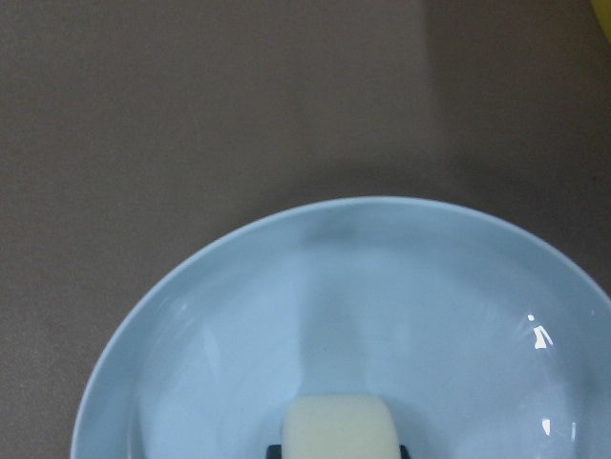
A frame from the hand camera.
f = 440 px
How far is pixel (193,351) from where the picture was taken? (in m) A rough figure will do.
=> around 0.15 m
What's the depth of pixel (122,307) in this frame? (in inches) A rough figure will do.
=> around 6 in
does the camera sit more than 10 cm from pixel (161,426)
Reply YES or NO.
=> YES
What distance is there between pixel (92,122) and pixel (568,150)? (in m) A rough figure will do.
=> around 0.15 m
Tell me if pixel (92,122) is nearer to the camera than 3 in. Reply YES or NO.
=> NO
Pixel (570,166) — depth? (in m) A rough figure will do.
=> around 0.14 m
